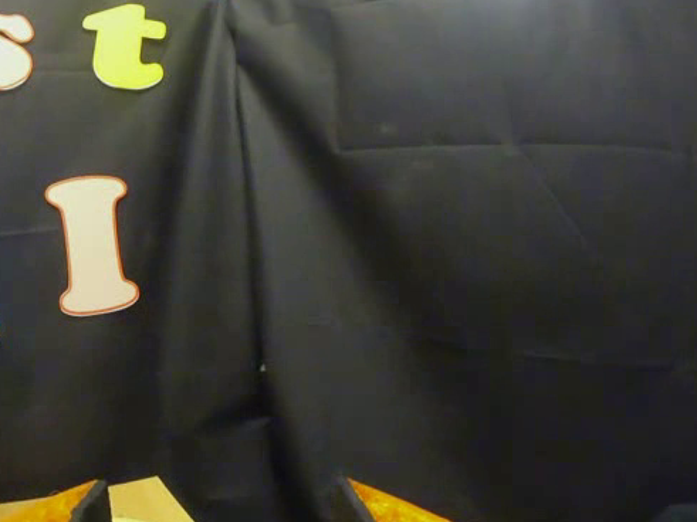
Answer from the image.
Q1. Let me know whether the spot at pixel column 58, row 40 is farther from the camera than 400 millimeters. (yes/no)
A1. yes

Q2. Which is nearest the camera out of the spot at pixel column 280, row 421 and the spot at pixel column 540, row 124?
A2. the spot at pixel column 540, row 124

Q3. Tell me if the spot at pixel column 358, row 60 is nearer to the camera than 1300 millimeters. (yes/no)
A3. yes

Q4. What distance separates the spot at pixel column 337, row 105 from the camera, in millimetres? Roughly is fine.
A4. 850 millimeters

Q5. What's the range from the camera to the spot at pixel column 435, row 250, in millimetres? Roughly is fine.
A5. 766 millimeters

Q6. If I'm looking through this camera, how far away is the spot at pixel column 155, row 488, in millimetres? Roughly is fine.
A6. 724 millimeters

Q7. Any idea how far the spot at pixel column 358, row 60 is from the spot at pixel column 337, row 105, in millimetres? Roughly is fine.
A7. 120 millimeters

